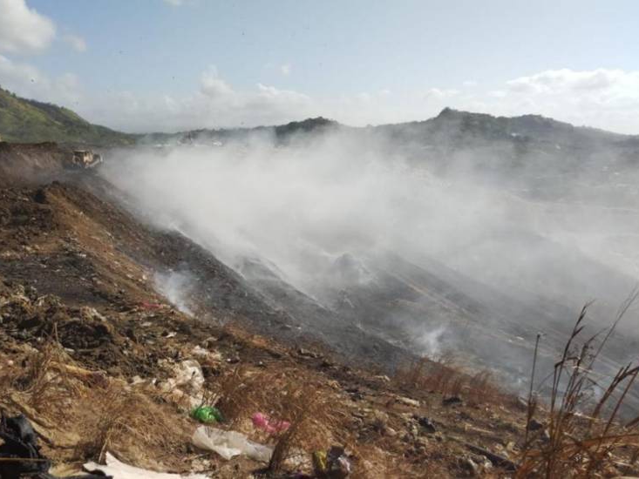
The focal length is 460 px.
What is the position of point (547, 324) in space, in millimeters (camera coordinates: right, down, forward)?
(8602, 3224, 17747)

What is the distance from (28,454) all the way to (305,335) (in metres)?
8.37

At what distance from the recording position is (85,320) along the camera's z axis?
519 cm

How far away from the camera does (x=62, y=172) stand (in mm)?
19087

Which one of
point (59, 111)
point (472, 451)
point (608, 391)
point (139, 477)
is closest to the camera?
point (608, 391)

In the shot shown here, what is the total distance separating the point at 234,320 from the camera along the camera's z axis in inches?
388

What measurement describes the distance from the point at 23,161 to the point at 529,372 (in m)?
19.2

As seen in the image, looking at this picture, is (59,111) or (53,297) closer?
(53,297)

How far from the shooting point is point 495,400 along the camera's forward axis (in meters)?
7.87

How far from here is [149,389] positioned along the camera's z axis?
12.8ft

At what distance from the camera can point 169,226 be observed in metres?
15.5

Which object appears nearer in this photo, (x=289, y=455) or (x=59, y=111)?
(x=289, y=455)

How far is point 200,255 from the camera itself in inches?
519

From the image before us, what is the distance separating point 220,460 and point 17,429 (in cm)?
118

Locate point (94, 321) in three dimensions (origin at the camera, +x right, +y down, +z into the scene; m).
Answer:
(-2.58, 0.94, 5.12)

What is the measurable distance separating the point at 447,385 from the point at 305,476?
6.06 m

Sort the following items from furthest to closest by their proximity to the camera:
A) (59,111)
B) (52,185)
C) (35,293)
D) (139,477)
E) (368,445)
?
(59,111), (52,185), (35,293), (368,445), (139,477)

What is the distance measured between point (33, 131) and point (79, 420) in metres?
64.1

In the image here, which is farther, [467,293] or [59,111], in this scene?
[59,111]

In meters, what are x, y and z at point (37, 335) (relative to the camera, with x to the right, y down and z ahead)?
(-3.10, 1.06, 4.90)

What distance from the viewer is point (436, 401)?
690 cm

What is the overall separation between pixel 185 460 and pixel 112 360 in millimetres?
2297

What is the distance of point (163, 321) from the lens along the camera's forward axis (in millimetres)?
6915
